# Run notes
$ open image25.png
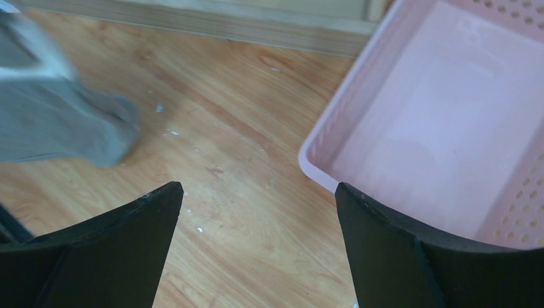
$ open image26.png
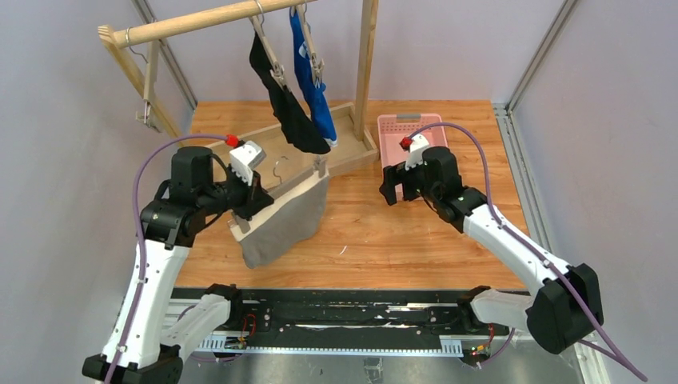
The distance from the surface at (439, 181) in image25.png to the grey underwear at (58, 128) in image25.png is 47 centimeters.
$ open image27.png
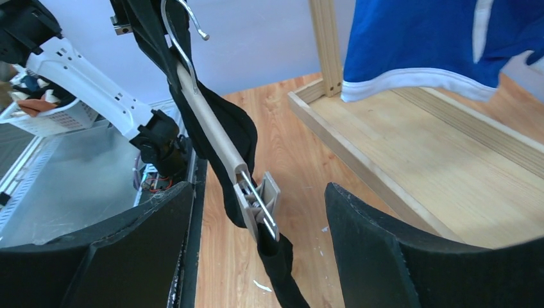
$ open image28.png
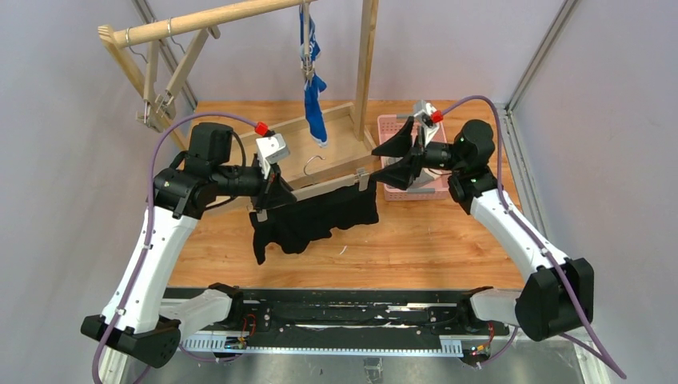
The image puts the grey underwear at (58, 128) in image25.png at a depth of 36 centimeters.
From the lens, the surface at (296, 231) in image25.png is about 31 centimeters away.
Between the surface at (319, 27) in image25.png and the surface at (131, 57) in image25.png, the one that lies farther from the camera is the surface at (131, 57) in image25.png.
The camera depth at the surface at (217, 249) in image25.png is 32 centimeters.
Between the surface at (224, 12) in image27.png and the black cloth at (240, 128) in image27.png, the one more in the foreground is the black cloth at (240, 128) in image27.png.
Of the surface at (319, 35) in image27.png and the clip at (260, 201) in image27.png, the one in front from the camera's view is the clip at (260, 201) in image27.png.
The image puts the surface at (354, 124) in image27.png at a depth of 61 centimeters.
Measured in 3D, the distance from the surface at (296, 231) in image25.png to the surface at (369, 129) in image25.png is 14 centimeters.
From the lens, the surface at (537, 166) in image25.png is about 27 centimeters away.
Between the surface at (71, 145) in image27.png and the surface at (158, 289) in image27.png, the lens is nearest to the surface at (158, 289) in image27.png.
